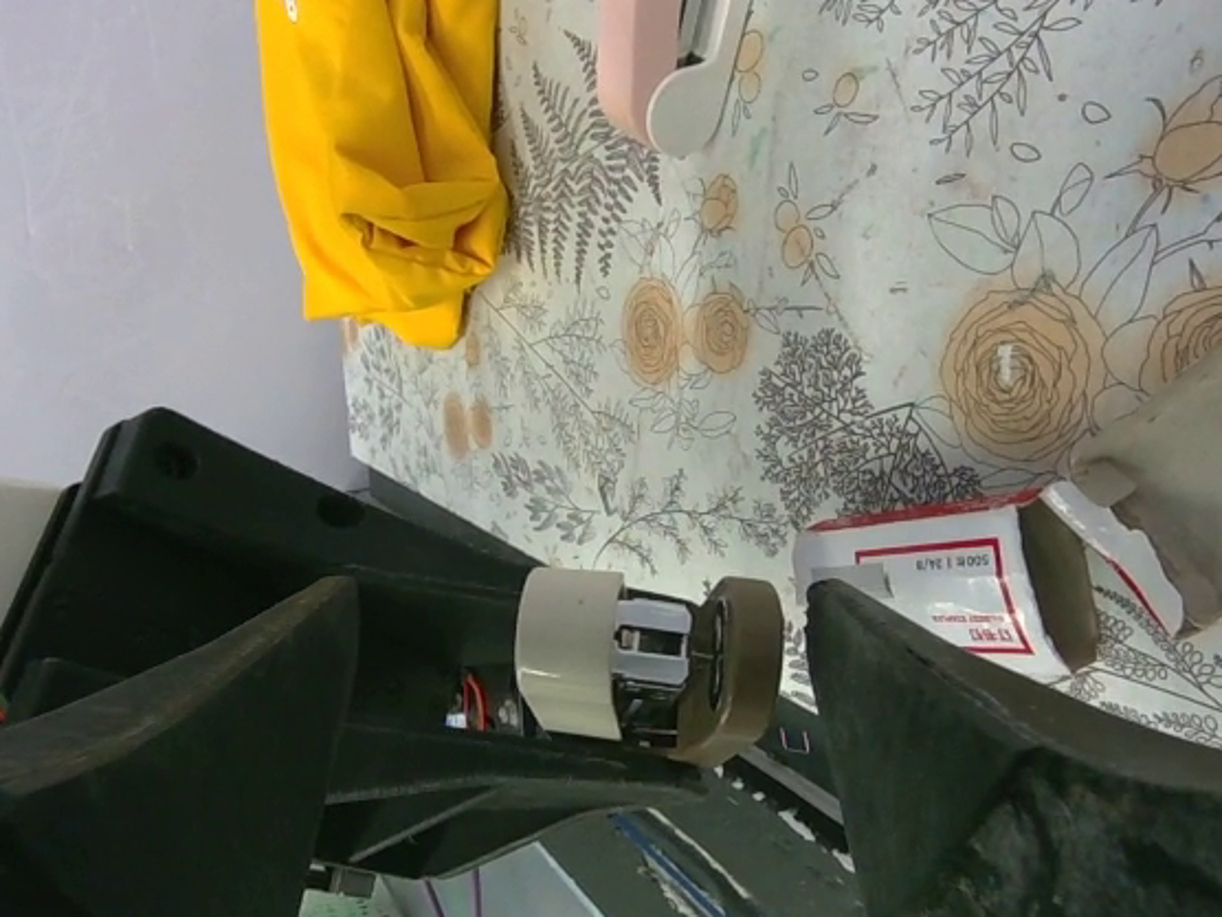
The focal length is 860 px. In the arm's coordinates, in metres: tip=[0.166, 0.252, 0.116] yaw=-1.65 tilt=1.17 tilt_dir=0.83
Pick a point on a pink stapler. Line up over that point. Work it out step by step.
Pink stapler: at (673, 14)
Spot straight below the gripper: (947, 527)
Gap right in the image ≈ -0.102 m
Gap up in the image ≈ 0.124 m
Image right, in the arm's axes = (cos(yaw), sin(yaw)) = (cos(-1.65), sin(-1.65)) = (-0.079, -0.997)
Image up, in the arm's axes = (-sin(yaw), cos(yaw)) = (0.997, -0.079)
Move = gap right * image right + gap up * image up = -0.102 * (-0.079, -0.997) + 0.124 * (0.997, -0.079) = (0.132, 0.092) m
Goal = tip + move = (0.166, 0.252) + (0.132, 0.092) = (0.298, 0.344) m
Length of the move = sqrt(0.132^2 + 0.092^2) = 0.161 m
Lined up before the move (within 0.02 m)? 0.161 >= 0.02, so no
